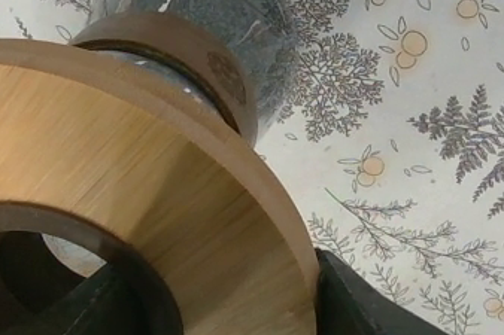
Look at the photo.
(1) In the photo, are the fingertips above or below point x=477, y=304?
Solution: above
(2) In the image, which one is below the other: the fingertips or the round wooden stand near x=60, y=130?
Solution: the fingertips
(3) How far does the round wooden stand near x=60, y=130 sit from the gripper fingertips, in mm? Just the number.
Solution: 58
